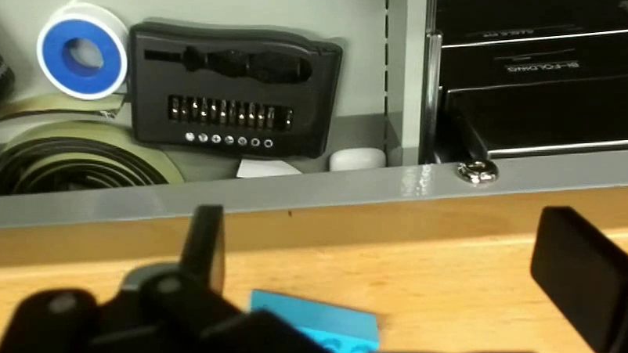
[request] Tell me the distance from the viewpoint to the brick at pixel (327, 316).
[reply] approximately 28.8 cm
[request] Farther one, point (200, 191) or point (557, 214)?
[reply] point (200, 191)
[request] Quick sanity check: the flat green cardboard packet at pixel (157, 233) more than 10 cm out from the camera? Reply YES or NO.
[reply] I can't find the flat green cardboard packet in this picture.
